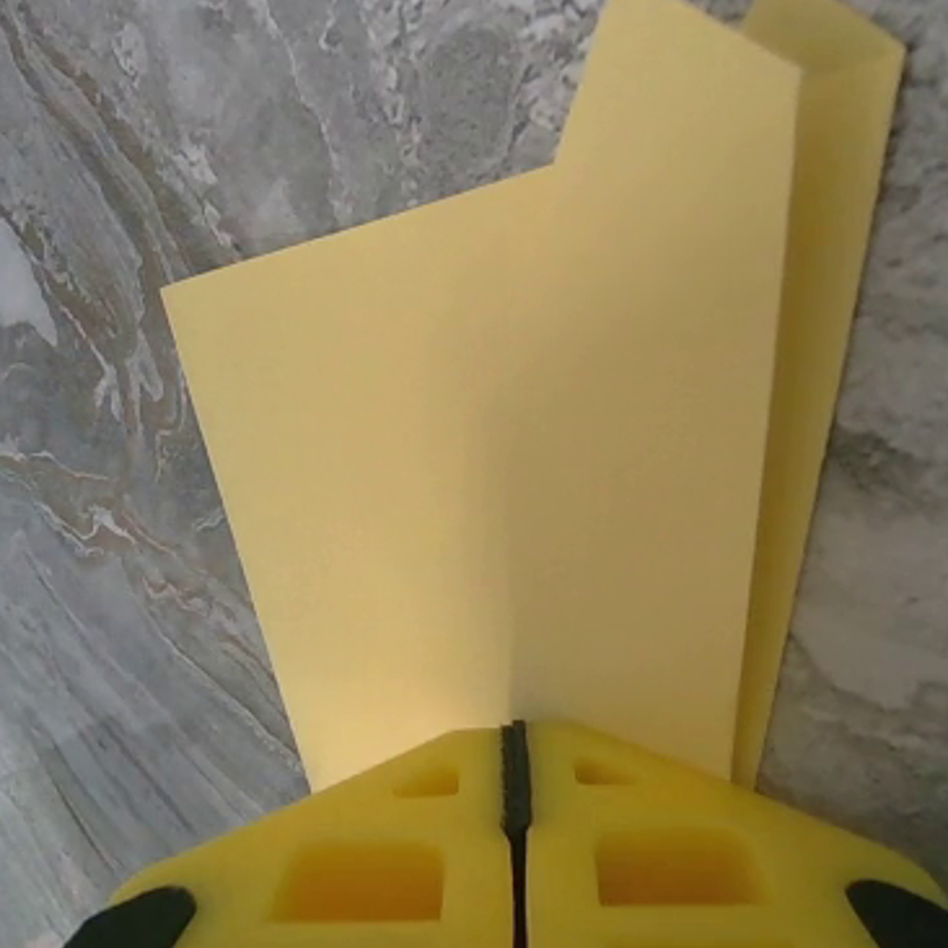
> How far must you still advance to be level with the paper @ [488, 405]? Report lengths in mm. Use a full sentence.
The gripper's remaining advance to be level with the paper @ [488, 405] is 7 millimetres.
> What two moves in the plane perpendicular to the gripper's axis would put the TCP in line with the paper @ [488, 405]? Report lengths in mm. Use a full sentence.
To line the gripper up with the paper @ [488, 405] in its own frame, it should move 3 millimetres to the left and 35 millimetres up.
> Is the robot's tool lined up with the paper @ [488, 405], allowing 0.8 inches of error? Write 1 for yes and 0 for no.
0
